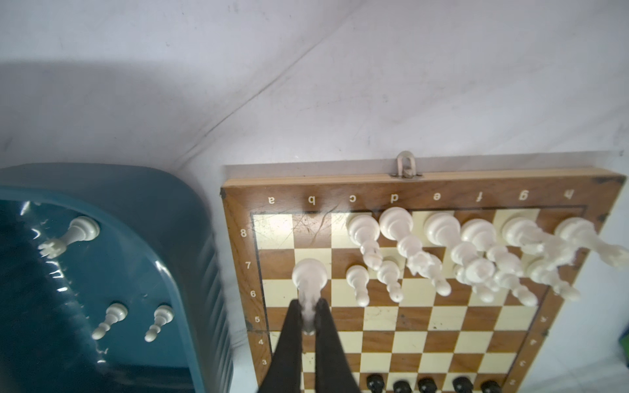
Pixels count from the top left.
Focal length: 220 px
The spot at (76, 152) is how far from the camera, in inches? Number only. 5.8
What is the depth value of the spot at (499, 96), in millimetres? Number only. 127
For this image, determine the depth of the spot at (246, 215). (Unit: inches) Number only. 5.6
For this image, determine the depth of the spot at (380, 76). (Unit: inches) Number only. 4.9
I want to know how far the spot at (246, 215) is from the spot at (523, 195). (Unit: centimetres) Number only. 17.1
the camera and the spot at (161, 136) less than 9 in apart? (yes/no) yes
